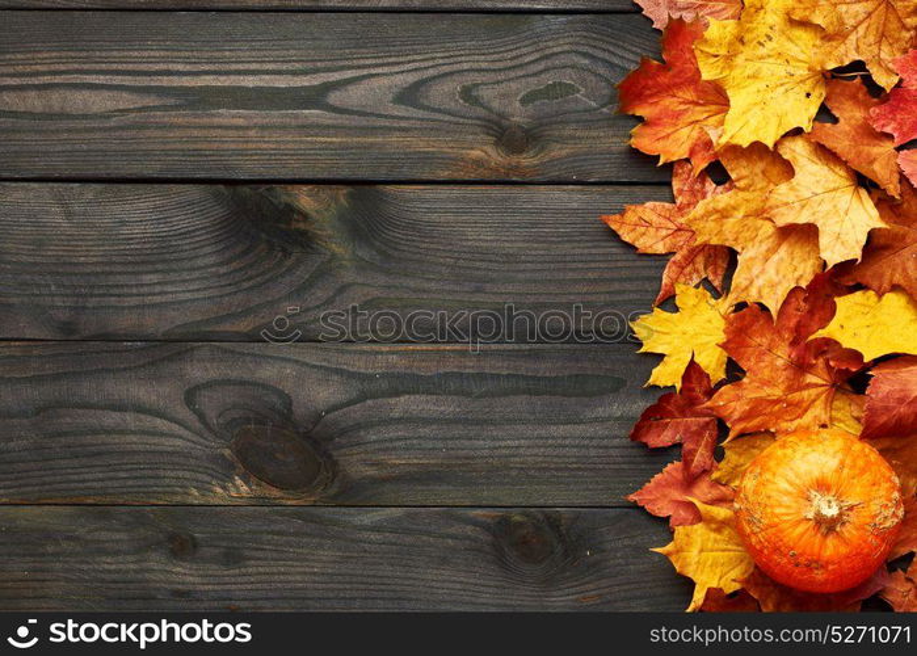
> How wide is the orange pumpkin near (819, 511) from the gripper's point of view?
0.125 m
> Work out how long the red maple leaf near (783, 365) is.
0.137 m
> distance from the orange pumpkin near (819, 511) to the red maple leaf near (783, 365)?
0.122 m
